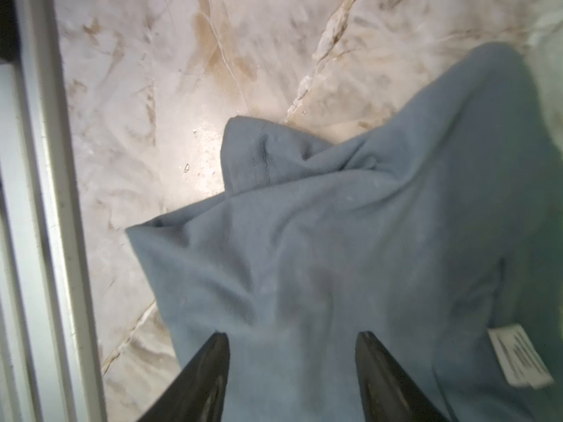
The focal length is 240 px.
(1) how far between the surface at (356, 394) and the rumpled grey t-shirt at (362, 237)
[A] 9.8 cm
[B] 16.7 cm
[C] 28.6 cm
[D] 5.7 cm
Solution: A
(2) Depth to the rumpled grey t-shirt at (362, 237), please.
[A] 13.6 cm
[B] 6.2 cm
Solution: A
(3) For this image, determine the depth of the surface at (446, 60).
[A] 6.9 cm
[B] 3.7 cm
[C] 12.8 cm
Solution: C
